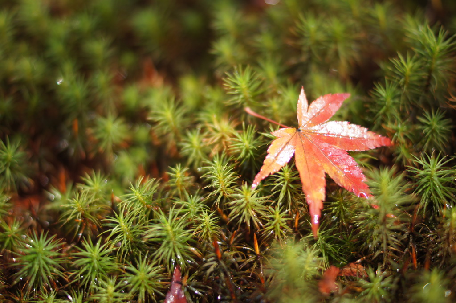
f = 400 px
How wide does the maple leaf stem at (262, 117) measure in millimetres?
=> Approximately 1 mm
How far away from the viewer does the maple leaf stem at (262, 117) sit in millimetres?
=> Approximately 134 mm
